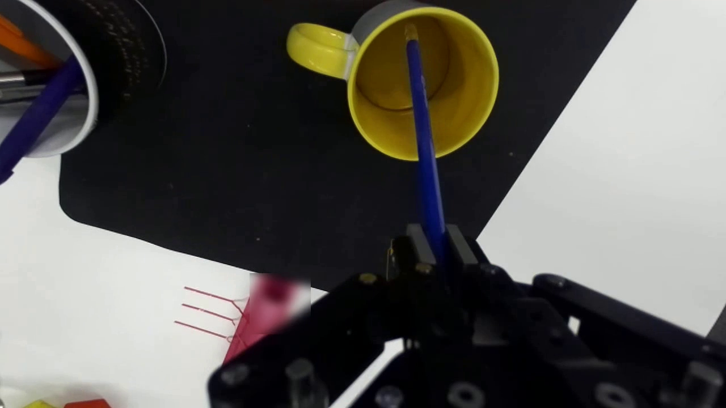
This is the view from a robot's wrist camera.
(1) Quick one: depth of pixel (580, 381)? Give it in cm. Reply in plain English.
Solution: In this image, the depth of pixel (580, 381) is roughly 7.6 centimetres.
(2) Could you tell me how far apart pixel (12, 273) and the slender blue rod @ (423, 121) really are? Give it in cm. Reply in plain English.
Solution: Between pixel (12, 273) and the slender blue rod @ (423, 121), the distance is 43.5 centimetres.
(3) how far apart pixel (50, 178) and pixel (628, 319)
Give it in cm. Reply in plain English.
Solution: Between pixel (50, 178) and pixel (628, 319), the distance is 41.6 centimetres.
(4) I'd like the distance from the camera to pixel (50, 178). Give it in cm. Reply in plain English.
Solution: Seen from the camera, pixel (50, 178) lies at a depth of 34.9 centimetres.
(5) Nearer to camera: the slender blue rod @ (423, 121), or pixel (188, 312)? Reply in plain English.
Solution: Of the slender blue rod @ (423, 121) and pixel (188, 312), the lower depth value goes to the slender blue rod @ (423, 121).
